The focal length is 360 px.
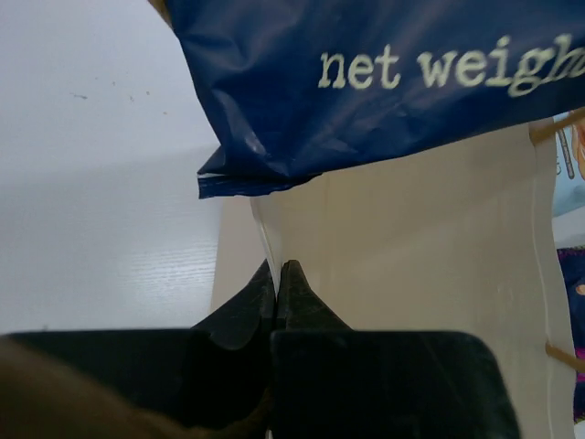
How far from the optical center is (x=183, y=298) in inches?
15.29

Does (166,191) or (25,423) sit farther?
(166,191)

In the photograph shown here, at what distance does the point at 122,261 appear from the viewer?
1.267 feet

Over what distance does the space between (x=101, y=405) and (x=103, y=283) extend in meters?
0.400

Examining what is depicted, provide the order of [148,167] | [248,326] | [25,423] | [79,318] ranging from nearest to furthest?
[25,423]
[248,326]
[79,318]
[148,167]

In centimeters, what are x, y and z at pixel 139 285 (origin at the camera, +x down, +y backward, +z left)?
(6.6, -38.4, 16.8)

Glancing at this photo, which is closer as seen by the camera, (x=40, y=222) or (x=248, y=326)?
(x=248, y=326)

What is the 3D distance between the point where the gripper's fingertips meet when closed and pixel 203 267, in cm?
26.8

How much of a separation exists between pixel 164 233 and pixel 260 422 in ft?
1.172

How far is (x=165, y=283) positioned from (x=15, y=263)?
0.154 m

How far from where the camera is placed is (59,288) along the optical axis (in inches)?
14.62

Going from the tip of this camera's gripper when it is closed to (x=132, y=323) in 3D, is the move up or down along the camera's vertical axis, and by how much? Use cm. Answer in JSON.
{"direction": "down", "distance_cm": 8.8}

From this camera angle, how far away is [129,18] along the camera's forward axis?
43.6cm

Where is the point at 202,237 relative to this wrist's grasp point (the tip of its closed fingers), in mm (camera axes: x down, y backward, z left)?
(-2, -254, 99)

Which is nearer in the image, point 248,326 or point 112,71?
point 248,326

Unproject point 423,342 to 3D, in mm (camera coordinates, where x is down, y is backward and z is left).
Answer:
(11, -33, -12)

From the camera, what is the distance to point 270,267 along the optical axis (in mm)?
129

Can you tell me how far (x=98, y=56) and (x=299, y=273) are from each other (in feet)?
1.442

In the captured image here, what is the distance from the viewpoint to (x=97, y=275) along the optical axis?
14.94 inches

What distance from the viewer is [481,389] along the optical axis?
0.098 ft

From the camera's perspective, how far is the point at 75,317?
36.8cm

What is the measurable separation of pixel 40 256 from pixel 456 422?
1.466 feet

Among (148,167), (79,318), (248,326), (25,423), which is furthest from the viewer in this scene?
(148,167)

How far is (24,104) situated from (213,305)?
1.023 ft

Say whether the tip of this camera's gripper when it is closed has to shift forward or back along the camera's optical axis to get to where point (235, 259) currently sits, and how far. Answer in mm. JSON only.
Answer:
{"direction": "forward", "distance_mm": 254}

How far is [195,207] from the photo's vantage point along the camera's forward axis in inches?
16.09

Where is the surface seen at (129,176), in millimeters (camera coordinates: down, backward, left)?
(-54, -404, 188)
